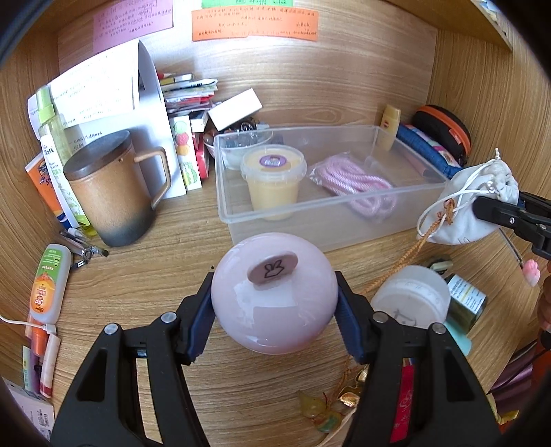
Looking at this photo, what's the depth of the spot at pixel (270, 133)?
26.1 centimeters.
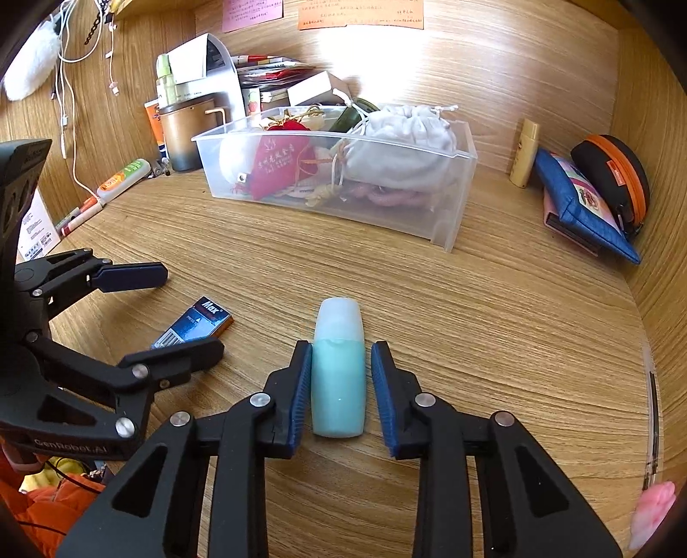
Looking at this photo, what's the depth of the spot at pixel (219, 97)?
30.3 centimeters.
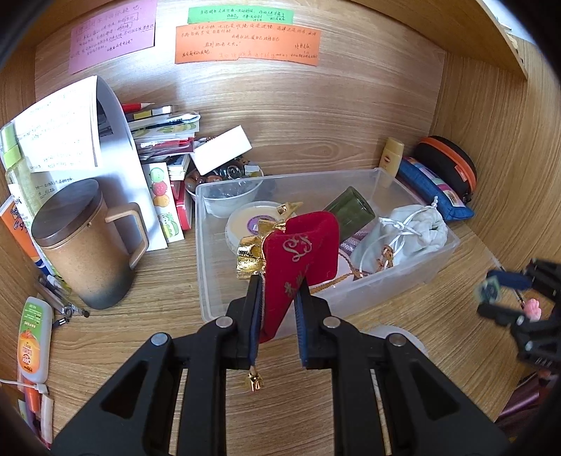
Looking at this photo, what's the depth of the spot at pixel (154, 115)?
20.0 centimeters.
